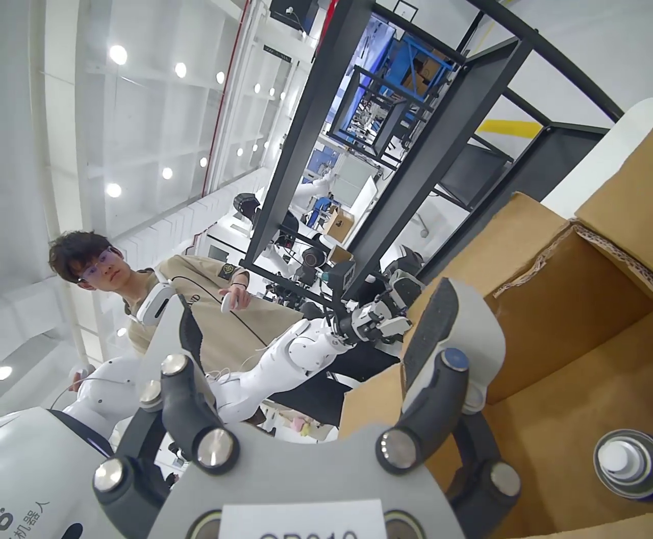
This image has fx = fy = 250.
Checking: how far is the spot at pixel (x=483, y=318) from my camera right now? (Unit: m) The spot at pixel (x=483, y=318) is at a depth of 0.078 metres.
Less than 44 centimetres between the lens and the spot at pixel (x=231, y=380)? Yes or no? no
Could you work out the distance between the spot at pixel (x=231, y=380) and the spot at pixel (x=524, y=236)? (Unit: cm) A string stretched from the spot at pixel (x=231, y=380) to the spot at pixel (x=524, y=236) would measure 62.3 centimetres.
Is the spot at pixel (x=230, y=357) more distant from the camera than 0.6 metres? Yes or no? yes
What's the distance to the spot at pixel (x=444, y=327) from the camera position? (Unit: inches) The range from the camera to the spot at pixel (x=444, y=327) is 3.1 inches.
